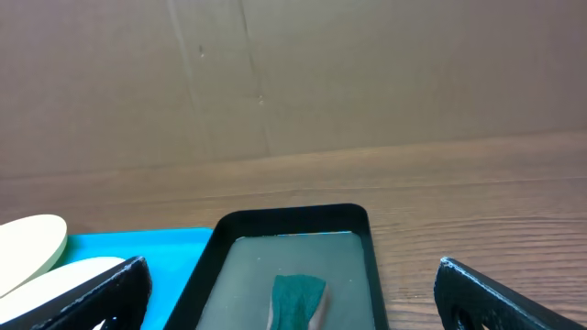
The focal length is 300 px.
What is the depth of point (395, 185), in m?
0.47
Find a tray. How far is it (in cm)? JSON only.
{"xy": [170, 247], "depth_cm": 41.2}
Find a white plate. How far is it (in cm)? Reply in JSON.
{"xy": [33, 236], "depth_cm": 45.3}
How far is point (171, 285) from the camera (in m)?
0.35
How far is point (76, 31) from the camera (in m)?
0.60
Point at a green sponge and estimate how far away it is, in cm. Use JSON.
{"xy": [300, 290], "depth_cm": 27.9}
